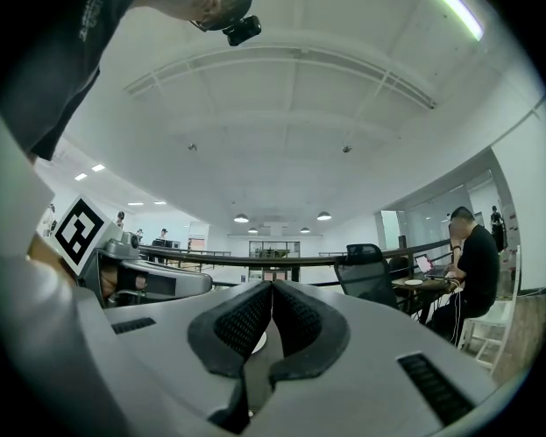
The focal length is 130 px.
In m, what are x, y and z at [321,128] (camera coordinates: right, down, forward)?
(1.029, -1.923, 2.386)

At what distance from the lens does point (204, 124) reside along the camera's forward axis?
7.329 ft

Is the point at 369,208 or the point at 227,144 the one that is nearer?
the point at 227,144

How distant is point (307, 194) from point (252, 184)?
6.936 ft

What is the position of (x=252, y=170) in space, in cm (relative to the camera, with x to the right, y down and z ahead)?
(-59.6, -142.0, 372.8)

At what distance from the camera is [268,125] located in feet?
7.83

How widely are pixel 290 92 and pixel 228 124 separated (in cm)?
138.7

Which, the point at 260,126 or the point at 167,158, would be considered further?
the point at 167,158

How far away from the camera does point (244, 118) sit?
2212 millimetres

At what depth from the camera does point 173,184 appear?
328.3 cm

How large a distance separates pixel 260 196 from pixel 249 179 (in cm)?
106.9

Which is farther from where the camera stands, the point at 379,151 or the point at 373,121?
the point at 379,151

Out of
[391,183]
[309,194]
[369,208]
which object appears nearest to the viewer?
[391,183]

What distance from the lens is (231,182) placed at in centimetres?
420.1

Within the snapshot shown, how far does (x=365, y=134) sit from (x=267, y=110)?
225.8 cm

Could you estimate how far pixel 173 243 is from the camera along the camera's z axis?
3758 millimetres

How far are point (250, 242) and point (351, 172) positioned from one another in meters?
5.56

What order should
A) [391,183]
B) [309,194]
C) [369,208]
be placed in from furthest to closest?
[309,194], [369,208], [391,183]

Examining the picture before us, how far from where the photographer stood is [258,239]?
685.3 centimetres

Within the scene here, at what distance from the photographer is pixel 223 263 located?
1.03m

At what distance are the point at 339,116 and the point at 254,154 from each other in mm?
2154

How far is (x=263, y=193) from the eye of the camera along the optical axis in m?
4.94

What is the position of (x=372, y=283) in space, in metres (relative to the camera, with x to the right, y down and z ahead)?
(0.756, 0.499, 0.809)
